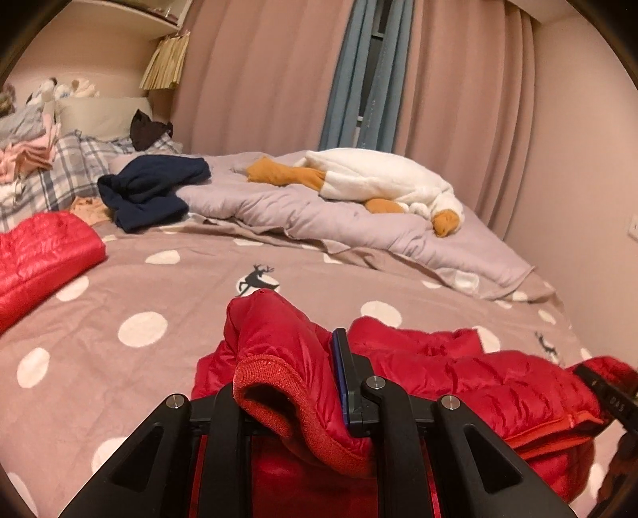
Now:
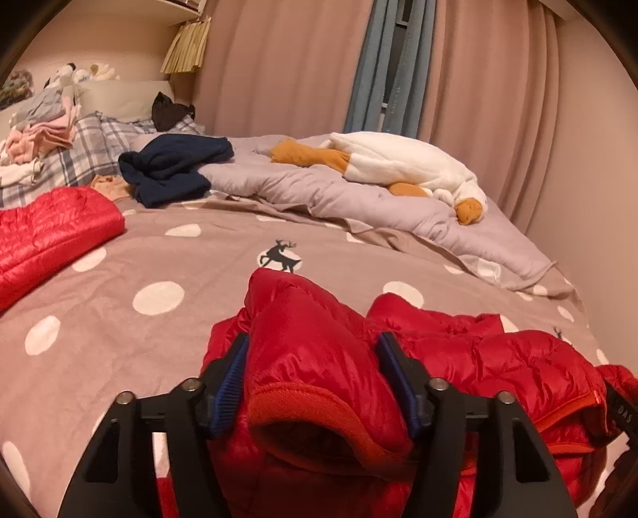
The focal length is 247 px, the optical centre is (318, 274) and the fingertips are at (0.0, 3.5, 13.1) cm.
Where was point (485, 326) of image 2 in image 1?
[462, 342]
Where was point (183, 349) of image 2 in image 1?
[169, 381]
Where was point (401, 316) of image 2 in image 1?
[377, 339]
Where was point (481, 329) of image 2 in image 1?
[459, 345]
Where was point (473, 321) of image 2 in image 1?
[451, 337]
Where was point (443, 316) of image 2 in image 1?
[420, 335]
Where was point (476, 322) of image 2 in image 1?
[454, 338]
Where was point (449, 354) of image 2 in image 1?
[421, 367]
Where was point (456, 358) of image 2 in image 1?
[428, 371]
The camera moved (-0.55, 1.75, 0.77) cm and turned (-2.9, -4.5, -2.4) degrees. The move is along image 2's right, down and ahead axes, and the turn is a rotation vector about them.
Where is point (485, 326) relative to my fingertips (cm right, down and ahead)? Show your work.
Same point in image 1: (462, 342)
Lens distortion: too large to triangulate
Depth ~ 24.9 cm
Right of the camera ~ 20.6 cm
Down from the camera ~ 6.5 cm
From the fingertips = (right, down, depth) - fingertips = (20.6, 6.5, 24.9) - (0.0, 3.5, 13.1) = (20.6, 3.0, 11.8) cm
Between the fingers? no
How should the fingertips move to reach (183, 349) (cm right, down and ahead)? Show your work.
Same point in image 1: (169, 381)
Lens distortion: too large to triangulate
Depth ~ 20.9 cm
Right of the camera ~ -13.3 cm
Down from the camera ~ 7.4 cm
From the fingertips = (right, down, depth) - fingertips = (-13.3, 7.4, 20.9) - (0.0, 3.5, 13.1) = (-13.3, 3.9, 7.8) cm
Between the fingers? no
